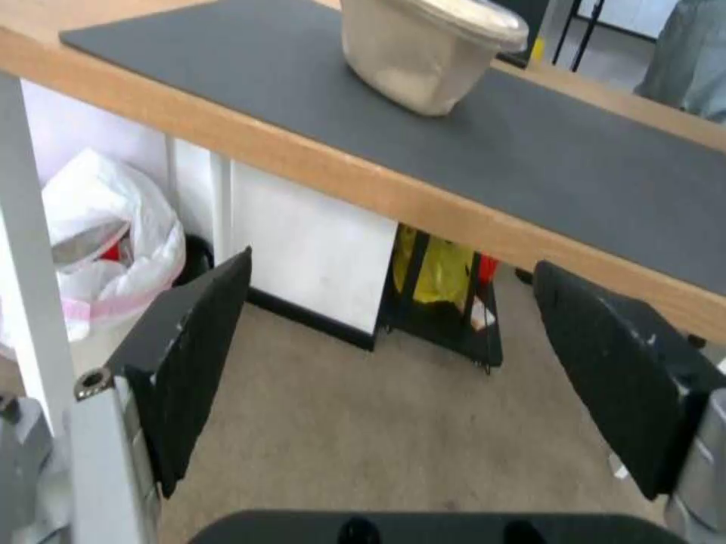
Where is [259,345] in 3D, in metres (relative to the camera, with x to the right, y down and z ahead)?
(-0.320, 0.165, 1.167)

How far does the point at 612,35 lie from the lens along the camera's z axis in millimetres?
2366

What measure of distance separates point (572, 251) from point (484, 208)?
0.190 feet

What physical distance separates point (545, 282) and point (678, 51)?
4.617ft

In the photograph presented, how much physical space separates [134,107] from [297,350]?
97.9cm

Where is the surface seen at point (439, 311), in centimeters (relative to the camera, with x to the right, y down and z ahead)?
(27.7, 9.6, 132.0)

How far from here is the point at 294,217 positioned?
43.62 inches

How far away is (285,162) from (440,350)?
1.142 metres

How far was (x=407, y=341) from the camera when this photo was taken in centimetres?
130.0

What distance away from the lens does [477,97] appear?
1.287 feet

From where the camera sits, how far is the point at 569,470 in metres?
1.103

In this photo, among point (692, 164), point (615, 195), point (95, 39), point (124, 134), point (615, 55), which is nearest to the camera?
point (95, 39)

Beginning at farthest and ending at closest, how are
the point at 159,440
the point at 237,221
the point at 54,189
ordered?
1. the point at 237,221
2. the point at 54,189
3. the point at 159,440

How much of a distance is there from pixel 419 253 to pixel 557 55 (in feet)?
6.284

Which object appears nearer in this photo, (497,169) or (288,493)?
(497,169)

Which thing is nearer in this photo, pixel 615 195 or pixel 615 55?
pixel 615 195

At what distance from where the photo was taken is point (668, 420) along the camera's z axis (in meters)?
0.080

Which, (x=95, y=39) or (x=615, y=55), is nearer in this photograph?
(x=95, y=39)

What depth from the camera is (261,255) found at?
46.38 inches

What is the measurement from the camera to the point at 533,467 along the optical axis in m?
1.081

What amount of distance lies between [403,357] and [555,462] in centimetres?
51.1

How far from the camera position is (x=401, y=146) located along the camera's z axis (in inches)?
10.25

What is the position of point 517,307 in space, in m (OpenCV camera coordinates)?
(0.667, 0.101, 1.579)
